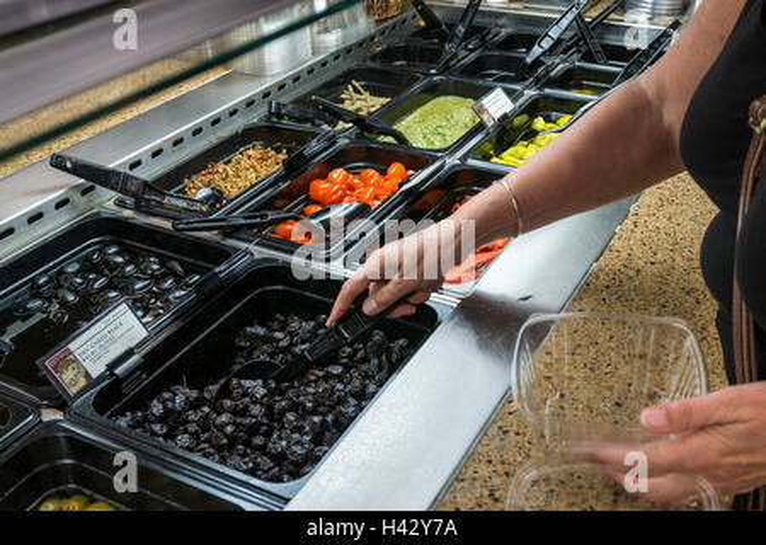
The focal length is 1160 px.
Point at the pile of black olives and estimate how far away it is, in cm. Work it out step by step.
Location: (271, 406)
Edge pixels: (118, 423), (407, 355)
Apparent size = sqrt((407 - 118)**2 + (423 - 355)**2) = 297 px
Real size ~ 24.2 cm
Depth = focal length * real size / apparent size = 1160 * 24.2 / 297 = 94.5 cm
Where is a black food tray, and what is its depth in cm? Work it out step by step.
Location: (218, 355)
Edge pixels: (79, 419), (443, 307)
Apparent size = sqrt((443 - 79)**2 + (419 - 307)**2) = 381 px
Real size ~ 33.7 cm
Depth = focal length * real size / apparent size = 1160 * 33.7 / 381 = 102.6 cm
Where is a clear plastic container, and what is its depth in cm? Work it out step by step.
Location: (600, 493)
Edge pixels: (511, 487), (719, 499)
Apparent size = sqrt((719 - 511)**2 + (499 - 487)**2) = 208 px
Real size ~ 13.4 cm
Depth = focal length * real size / apparent size = 1160 * 13.4 / 208 = 74.7 cm
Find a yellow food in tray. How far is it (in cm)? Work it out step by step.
Location: (530, 143)
Edge pixels: (494, 162), (571, 116)
Apparent size = sqrt((571 - 494)**2 + (162 - 116)**2) = 90 px
Real size ~ 10.2 cm
Depth = focal length * real size / apparent size = 1160 * 10.2 / 90 = 131.5 cm
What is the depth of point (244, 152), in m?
1.283
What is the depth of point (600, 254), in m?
0.990
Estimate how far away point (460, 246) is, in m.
0.919
